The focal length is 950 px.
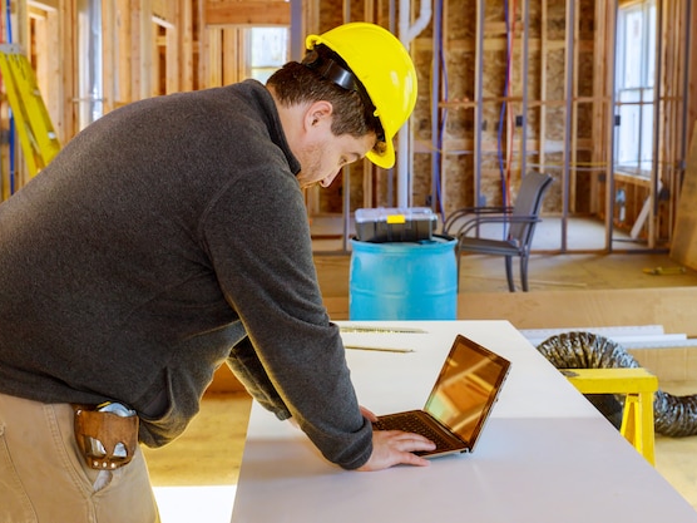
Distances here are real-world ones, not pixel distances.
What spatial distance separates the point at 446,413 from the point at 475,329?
0.88 m

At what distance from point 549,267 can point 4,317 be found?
6571 mm

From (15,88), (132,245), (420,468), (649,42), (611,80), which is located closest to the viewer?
(132,245)

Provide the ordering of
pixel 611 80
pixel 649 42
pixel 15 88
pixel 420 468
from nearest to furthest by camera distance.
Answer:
pixel 420 468, pixel 15 88, pixel 611 80, pixel 649 42

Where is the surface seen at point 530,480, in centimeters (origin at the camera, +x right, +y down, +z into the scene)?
(31, 37, 160)

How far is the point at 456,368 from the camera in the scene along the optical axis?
6.34 feet

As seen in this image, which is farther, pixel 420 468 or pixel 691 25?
pixel 691 25

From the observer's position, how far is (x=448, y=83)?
10.3m

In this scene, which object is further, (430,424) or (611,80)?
(611,80)

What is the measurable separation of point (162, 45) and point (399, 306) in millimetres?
8999

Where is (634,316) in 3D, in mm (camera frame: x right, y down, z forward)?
(1367, 263, 4550)

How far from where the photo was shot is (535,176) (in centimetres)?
645

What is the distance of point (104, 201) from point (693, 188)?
7218 millimetres

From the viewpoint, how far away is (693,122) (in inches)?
330

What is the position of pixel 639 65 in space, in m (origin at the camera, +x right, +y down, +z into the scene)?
(3.01, -2.02, 9.86)

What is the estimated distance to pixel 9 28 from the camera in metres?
6.47

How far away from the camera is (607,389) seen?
2353mm

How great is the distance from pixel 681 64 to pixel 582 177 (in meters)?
2.67

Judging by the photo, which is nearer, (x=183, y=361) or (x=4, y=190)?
(x=183, y=361)

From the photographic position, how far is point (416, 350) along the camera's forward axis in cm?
248

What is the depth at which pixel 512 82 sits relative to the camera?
1052 centimetres

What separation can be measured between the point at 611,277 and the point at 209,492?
453cm

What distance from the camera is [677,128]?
845cm
